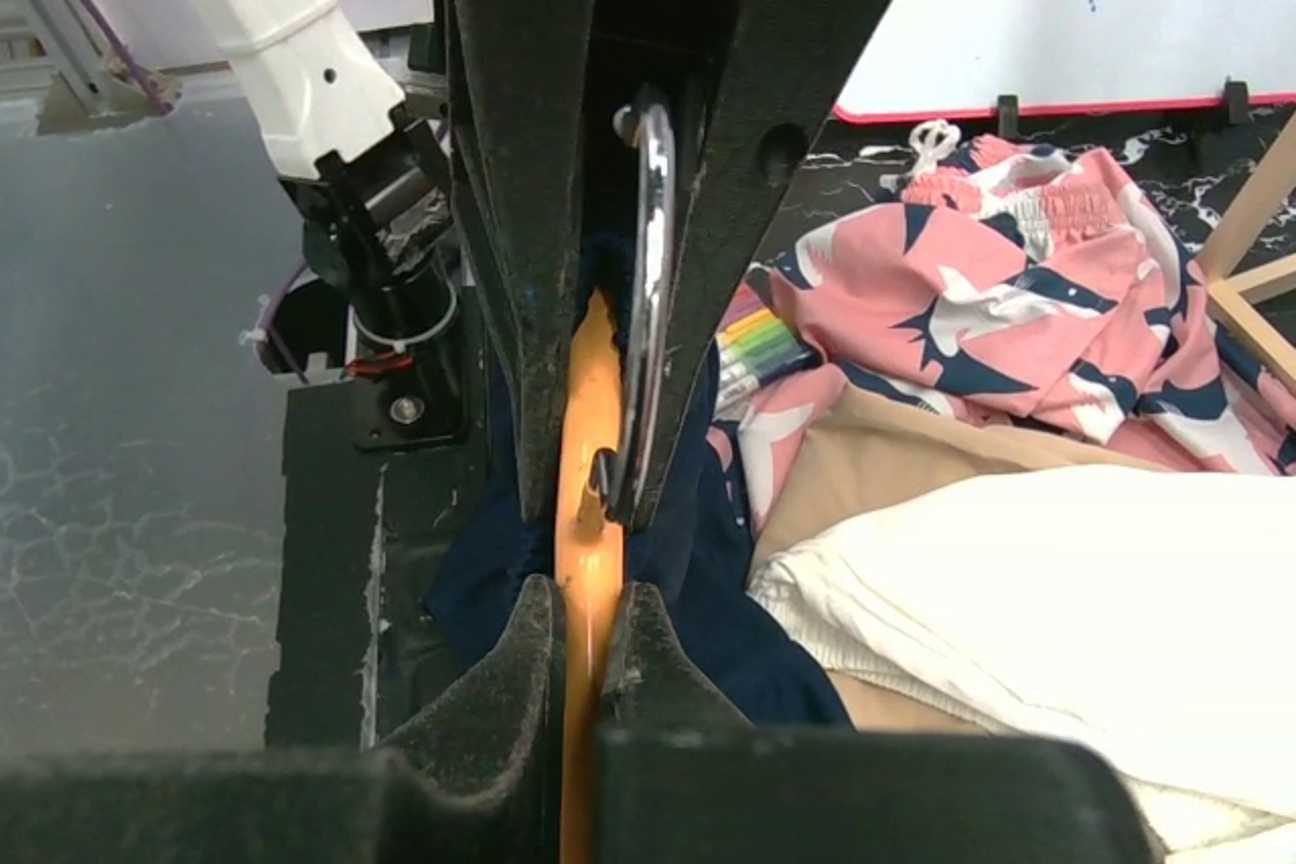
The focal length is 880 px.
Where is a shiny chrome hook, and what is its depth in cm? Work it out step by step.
Location: (641, 120)
Edges: (635, 508), (649, 89)
Apparent size = √((649 − 635)² + (508 − 89)²) = 419 px
Actual size ≈ 7.0 cm
Distance from the camera = focal length × actual size / apparent size = 880 × 7.0 / 419 = 14.7 cm
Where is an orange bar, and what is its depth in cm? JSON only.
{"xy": [589, 538], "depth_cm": 14.5}
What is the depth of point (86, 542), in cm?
50.4
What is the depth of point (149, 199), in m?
0.652
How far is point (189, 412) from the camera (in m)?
0.548
